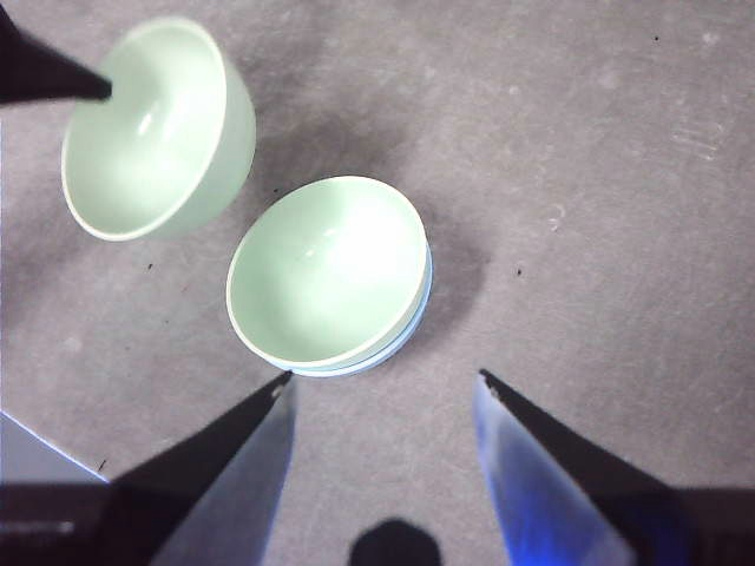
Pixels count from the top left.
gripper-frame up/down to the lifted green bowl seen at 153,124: up by 0.039 m
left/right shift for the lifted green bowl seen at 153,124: left by 0.165 m
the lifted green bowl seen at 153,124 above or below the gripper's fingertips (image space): above
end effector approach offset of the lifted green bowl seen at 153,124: 0.281 m
